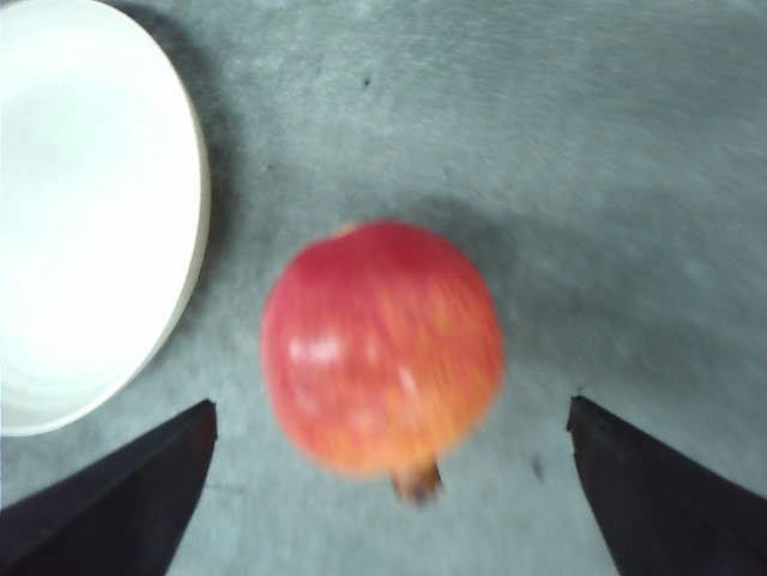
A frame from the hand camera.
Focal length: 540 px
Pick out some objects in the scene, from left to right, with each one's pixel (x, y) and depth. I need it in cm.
- white bowl: [104, 186]; 26.7 cm
- red pomegranate: [381, 341]; 14.4 cm

